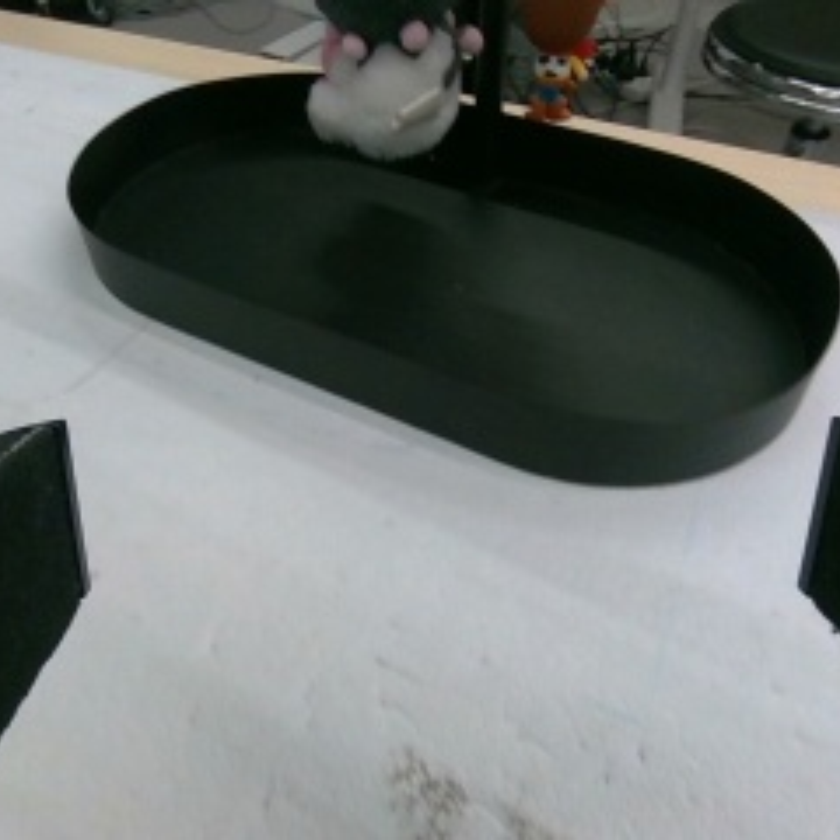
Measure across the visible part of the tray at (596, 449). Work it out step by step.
Real size ≈ 29.7 cm
Opposite edges: (71, 172), (812, 370)
Size in pixels = √((812 - 71)² + (370 - 172)²) = 767 px
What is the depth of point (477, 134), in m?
0.33
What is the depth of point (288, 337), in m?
0.25
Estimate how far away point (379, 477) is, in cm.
23.2
